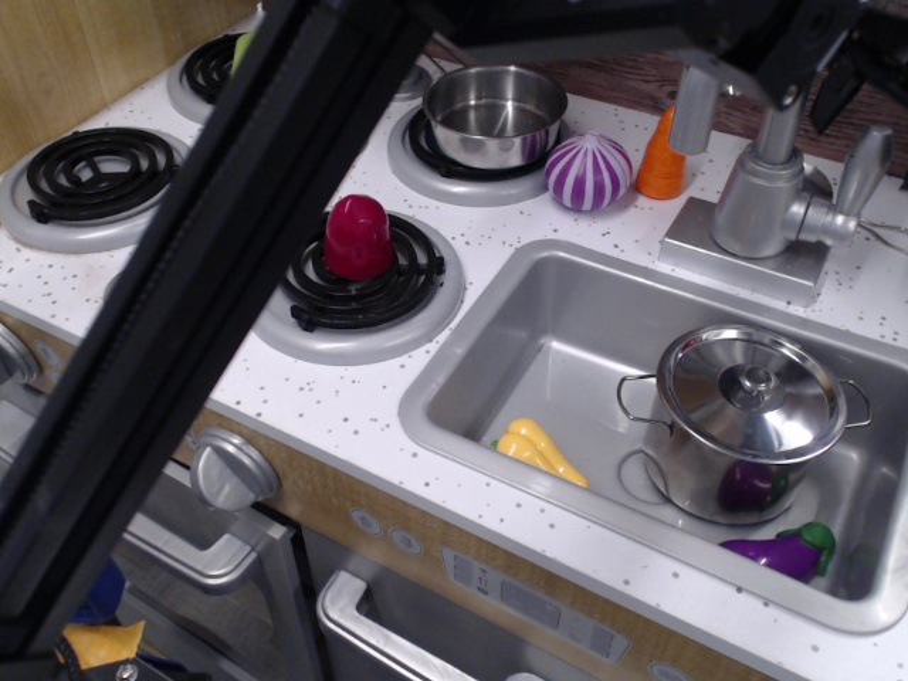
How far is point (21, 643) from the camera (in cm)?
18.8
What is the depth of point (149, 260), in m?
0.166
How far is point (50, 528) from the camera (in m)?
0.174
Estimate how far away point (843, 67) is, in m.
0.433
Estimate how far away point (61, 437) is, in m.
0.173
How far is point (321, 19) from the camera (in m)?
0.148
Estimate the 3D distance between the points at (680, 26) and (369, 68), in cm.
5.5
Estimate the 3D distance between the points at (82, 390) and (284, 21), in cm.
8.2
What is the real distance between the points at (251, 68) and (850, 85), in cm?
37.7
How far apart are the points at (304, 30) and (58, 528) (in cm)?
11.0
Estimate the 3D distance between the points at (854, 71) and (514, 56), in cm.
34.5
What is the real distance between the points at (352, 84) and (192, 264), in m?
0.044
